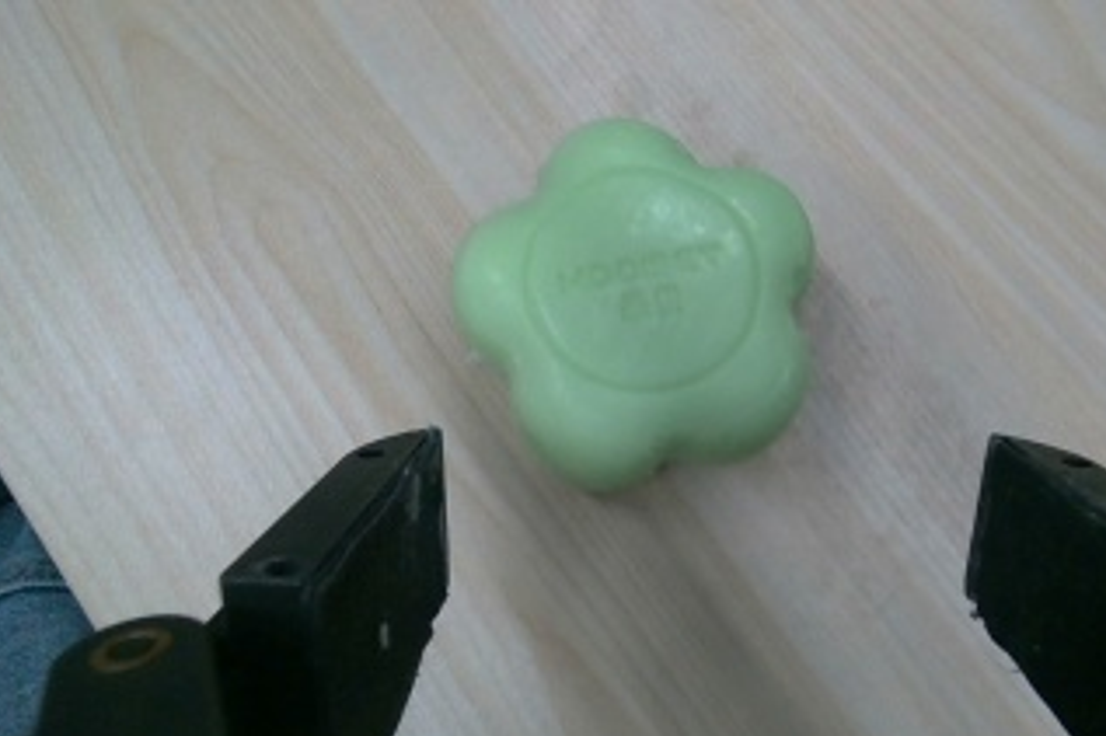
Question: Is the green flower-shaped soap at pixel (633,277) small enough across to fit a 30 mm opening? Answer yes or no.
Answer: no

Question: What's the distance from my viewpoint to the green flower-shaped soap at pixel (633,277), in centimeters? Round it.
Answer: about 12 cm

